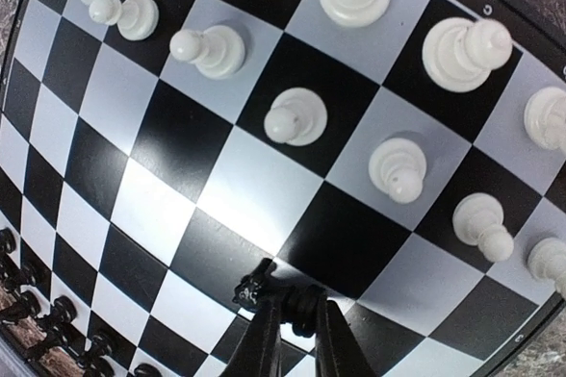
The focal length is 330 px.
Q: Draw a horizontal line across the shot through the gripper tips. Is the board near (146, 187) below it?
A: no
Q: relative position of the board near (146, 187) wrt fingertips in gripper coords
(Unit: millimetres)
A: 55 to the left, 27 up and 31 forward
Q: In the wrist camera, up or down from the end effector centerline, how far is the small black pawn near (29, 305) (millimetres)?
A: 67 down
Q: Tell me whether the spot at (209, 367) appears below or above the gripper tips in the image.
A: below
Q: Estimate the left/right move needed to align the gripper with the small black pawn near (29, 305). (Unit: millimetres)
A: 172 to the left
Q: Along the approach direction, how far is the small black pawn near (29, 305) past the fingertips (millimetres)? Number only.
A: 25
